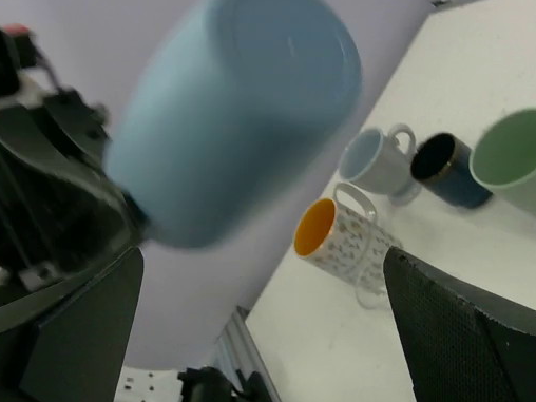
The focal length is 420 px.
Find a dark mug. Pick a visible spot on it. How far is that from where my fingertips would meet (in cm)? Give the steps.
Where the fingertips would meet: at (260, 248), depth ≈ 14.9 cm
Dark mug: at (440, 165), depth ≈ 48.4 cm
Forward = object depth − fingertip depth = 48.4 − 14.9 = 33.5 cm
Right of the fingertips ≈ 20.7 cm
Down from the fingertips ≈ -5.7 cm
Distance = √(forward² + right² + down²) = √(33.5² + 20.7² + (-5.7)²) = 39.8 cm
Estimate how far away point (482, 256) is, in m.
0.441
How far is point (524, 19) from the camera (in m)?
0.562
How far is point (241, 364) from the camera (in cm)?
74.6
